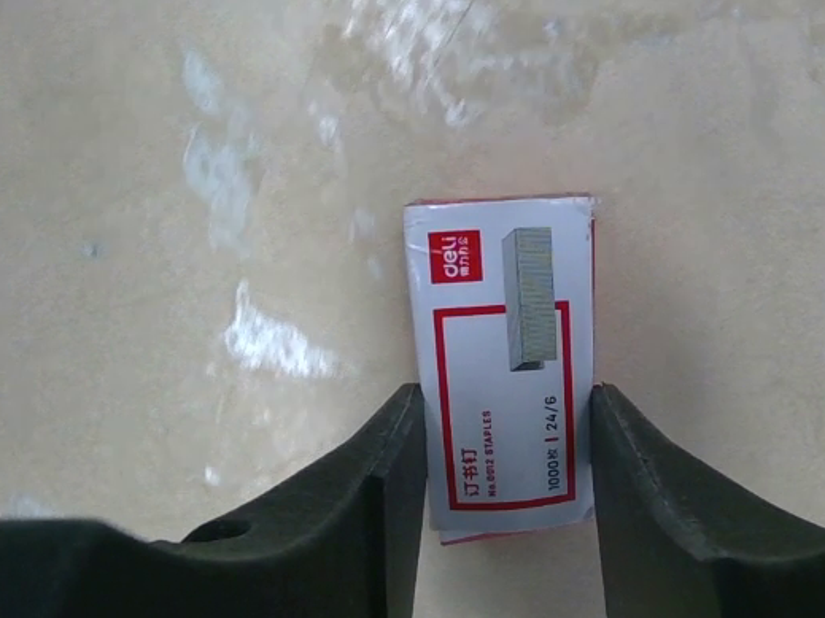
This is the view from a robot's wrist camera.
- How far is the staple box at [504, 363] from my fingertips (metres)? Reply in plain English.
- 0.015 metres.
